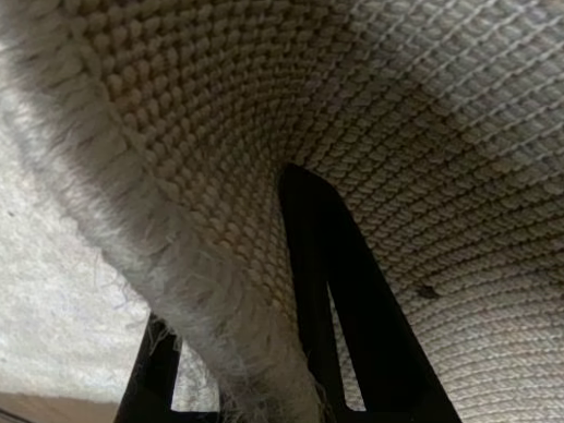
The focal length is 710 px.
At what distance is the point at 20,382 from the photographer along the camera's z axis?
0.654 m

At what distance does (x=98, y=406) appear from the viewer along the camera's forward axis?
0.637 m

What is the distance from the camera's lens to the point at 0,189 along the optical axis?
1.143 feet

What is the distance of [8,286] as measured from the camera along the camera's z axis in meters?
0.454

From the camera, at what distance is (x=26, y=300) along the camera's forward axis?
464 mm

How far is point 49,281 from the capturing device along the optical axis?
42.9 cm
